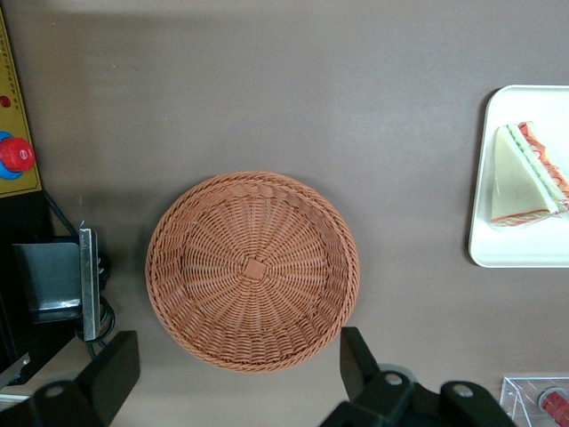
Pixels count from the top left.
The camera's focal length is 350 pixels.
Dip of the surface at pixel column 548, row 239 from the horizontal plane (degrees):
0
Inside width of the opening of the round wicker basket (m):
0.27
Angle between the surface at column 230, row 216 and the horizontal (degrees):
3
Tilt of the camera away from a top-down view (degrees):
12
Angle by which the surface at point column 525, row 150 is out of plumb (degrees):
40
